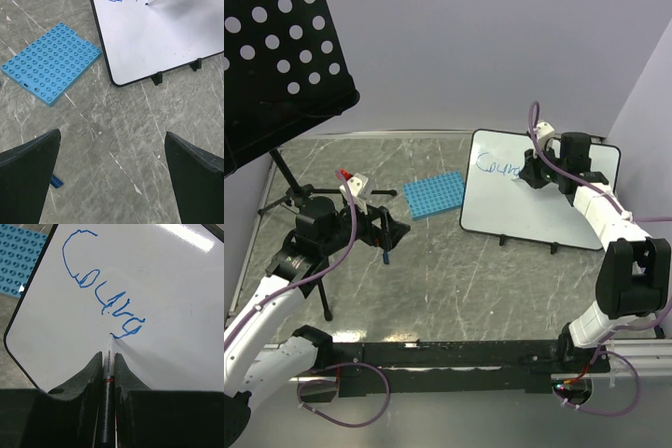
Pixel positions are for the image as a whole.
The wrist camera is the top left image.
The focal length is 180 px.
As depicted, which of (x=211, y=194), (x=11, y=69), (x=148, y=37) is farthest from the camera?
(x=148, y=37)

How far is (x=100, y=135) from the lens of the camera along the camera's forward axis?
39.2 centimetres

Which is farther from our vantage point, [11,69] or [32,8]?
[32,8]

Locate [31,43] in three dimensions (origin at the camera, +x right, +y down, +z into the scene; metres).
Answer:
(-0.191, -0.162, 0.438)

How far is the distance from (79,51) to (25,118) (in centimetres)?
19.5

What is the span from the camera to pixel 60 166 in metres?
0.349

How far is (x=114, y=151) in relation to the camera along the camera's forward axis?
1.266 feet

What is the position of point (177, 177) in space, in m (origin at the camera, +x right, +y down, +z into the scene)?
(0.042, 0.042, 0.116)

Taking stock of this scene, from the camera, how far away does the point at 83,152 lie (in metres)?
0.369

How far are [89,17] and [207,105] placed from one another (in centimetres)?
41.7

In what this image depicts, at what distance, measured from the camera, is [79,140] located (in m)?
0.377

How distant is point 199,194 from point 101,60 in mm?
428

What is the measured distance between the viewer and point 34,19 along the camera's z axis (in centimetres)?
46.8

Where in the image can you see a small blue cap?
[55, 181]

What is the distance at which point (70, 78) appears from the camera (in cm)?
40.3

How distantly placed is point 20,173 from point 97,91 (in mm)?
348

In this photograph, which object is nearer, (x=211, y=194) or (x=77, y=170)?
(x=211, y=194)

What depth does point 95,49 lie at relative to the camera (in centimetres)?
45.4
